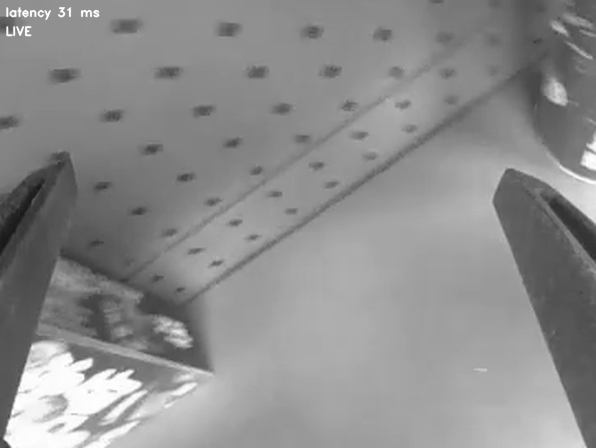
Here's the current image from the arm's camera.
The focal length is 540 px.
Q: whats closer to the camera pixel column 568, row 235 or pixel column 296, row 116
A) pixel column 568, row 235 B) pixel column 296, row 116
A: A
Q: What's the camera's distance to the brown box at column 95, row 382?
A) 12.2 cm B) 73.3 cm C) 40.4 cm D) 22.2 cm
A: D
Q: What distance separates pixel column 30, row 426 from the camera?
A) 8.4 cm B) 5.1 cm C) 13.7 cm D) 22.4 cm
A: D
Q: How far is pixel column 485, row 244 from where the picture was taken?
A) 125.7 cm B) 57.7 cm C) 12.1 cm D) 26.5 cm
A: D
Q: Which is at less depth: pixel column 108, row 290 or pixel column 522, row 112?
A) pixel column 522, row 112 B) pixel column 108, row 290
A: B
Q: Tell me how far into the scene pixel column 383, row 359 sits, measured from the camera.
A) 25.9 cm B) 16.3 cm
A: A
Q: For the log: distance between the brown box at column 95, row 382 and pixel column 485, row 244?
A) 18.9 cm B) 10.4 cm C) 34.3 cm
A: A
